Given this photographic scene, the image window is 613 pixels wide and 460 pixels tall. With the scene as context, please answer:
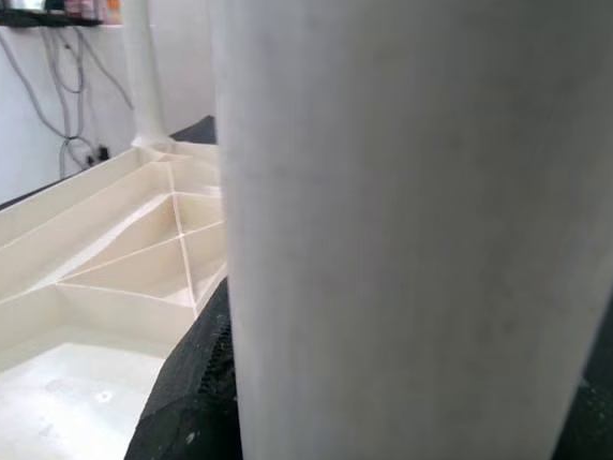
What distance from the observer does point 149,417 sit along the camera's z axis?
2.48 inches

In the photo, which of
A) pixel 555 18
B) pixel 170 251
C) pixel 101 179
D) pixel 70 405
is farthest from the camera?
pixel 101 179

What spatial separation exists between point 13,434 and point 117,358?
6.0cm

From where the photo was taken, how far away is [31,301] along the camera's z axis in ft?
0.923

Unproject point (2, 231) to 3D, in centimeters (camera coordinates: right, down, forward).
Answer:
(-24.4, 0.1, 34.7)

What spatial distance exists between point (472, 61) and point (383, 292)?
0.087ft

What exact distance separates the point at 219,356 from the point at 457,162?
1.82 inches

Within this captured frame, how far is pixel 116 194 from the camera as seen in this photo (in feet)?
1.281

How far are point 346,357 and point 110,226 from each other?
34.8 centimetres

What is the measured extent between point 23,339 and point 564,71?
12.59 inches

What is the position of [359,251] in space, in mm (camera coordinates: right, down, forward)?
(6, 2, 50)

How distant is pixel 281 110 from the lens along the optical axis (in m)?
0.047

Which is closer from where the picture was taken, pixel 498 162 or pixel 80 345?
pixel 498 162

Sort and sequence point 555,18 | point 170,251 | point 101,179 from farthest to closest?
point 101,179 > point 170,251 > point 555,18

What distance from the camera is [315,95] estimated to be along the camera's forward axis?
4.5cm

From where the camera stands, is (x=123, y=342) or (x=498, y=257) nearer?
(x=498, y=257)

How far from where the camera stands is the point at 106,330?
278mm

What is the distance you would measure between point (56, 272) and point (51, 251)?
1.9cm

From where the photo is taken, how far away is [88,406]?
0.231 m

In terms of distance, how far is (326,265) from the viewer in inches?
2.02

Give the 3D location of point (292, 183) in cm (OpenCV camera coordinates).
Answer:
(-0.2, -0.5, 4.9)

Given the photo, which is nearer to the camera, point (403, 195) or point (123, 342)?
point (403, 195)

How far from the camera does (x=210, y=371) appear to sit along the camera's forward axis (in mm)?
66
